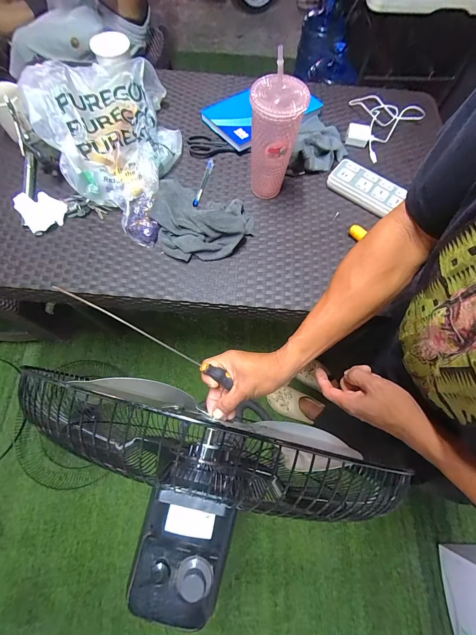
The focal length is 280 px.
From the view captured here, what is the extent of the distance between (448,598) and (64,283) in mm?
1482

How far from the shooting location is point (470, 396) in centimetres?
22.9

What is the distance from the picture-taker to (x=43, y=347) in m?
1.187

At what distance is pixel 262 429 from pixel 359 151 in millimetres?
737

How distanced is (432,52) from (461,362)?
5.483 feet

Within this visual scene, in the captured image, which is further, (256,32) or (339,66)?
(256,32)

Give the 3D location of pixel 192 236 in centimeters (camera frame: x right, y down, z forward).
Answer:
(-9.3, -16.7, 57.3)

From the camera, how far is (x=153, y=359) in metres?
1.220

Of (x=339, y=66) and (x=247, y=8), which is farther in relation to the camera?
(x=247, y=8)

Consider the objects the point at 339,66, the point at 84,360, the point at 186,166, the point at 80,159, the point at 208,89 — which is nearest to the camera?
the point at 80,159

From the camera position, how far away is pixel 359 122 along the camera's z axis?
0.730m

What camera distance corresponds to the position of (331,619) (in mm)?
922

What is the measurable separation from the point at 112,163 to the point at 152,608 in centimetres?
74.4

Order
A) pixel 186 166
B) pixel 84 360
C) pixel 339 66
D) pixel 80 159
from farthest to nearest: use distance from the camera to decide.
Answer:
pixel 339 66, pixel 84 360, pixel 186 166, pixel 80 159

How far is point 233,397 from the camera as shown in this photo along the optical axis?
36.5cm

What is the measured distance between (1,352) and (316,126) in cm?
144.5

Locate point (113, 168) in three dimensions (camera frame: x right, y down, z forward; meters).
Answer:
(-0.277, -0.332, 0.620)

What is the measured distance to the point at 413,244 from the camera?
32.4 centimetres

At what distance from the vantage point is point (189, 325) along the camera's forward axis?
1.272 meters

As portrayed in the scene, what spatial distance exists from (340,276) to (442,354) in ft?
0.466

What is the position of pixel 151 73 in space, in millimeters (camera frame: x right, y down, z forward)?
(-210, -594, 680)

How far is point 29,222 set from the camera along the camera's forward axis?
0.588 metres
